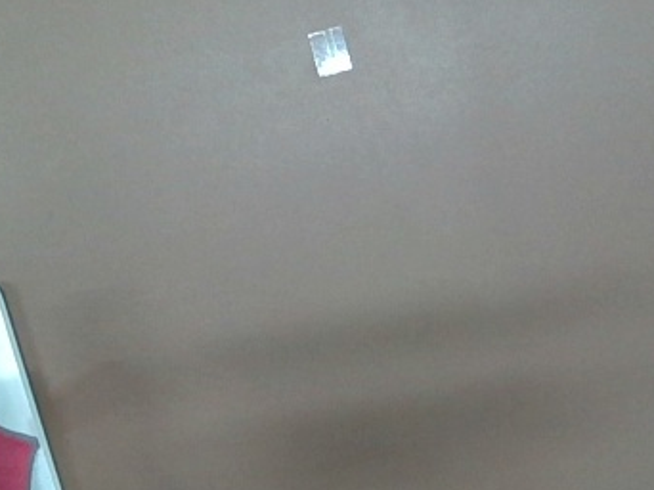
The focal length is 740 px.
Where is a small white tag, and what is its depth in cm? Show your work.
Location: (327, 50)
Opposite edges: (324, 29), (336, 75)
Size in the image = sqrt((336 - 324)^2 + (75 - 29)^2) = 48 px
True size: about 3.2 cm
Distance = focal length * true size / size in the image = 740 * 3.2 / 48 = 49.3 cm
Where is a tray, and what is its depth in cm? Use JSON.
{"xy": [6, 383], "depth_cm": 55.4}
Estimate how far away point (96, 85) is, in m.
0.51
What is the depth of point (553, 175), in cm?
51.7
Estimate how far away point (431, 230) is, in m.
0.53
